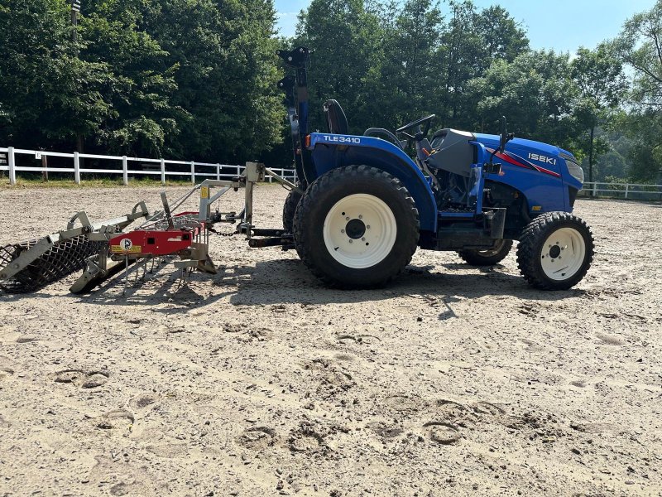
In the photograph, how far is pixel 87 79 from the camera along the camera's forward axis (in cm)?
2100

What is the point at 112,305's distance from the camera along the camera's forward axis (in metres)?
3.94

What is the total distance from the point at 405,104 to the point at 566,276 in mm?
37107

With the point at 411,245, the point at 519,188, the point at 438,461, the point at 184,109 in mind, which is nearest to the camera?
the point at 438,461

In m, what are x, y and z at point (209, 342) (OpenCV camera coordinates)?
(-0.78, 0.61, 3.22)

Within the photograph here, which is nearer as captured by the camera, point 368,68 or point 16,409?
point 16,409

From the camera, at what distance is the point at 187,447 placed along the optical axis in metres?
2.05

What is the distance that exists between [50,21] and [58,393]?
2254 centimetres

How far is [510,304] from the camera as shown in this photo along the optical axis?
4.46m

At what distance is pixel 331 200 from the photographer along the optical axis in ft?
15.2

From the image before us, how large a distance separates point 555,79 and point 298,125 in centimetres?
3799

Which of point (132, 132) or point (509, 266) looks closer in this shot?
point (509, 266)

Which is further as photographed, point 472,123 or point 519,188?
point 472,123

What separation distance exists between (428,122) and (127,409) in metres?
4.65

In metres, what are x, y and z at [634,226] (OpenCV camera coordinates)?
(7.48, -0.54, 12.31)

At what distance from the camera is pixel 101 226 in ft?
14.6

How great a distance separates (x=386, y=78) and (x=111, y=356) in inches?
1616

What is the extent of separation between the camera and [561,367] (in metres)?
3.01

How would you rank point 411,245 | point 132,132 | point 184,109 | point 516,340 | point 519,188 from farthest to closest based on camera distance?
1. point 184,109
2. point 132,132
3. point 519,188
4. point 411,245
5. point 516,340

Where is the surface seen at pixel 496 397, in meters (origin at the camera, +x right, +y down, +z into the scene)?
(0.86, 0.77, 2.60)

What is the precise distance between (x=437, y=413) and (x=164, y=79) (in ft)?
89.7

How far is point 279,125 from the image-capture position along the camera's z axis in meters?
33.8

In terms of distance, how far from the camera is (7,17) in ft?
64.3
